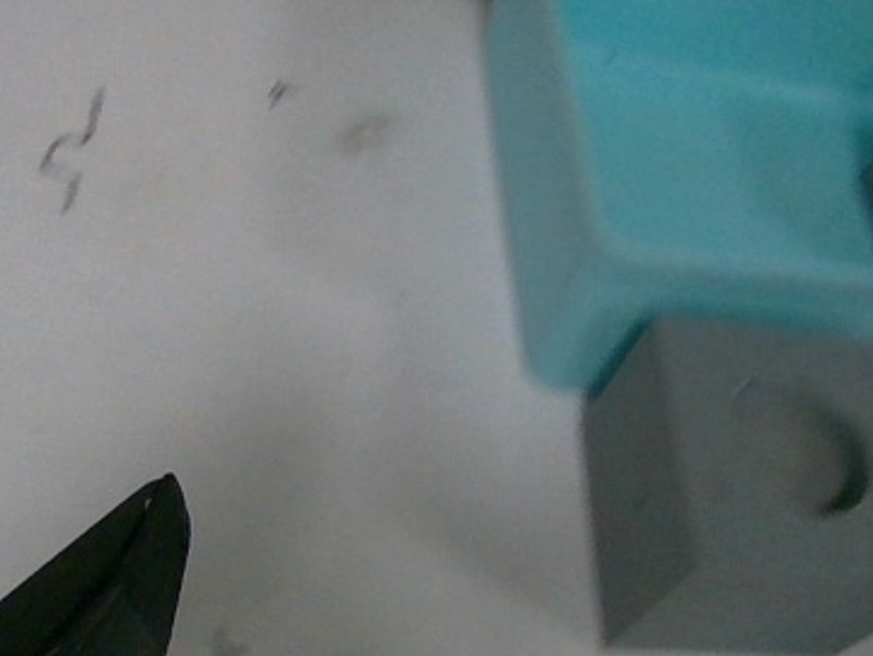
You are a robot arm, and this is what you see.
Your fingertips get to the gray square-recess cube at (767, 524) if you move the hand 3.2 inches right, 5.4 inches down and 5.4 inches forward.
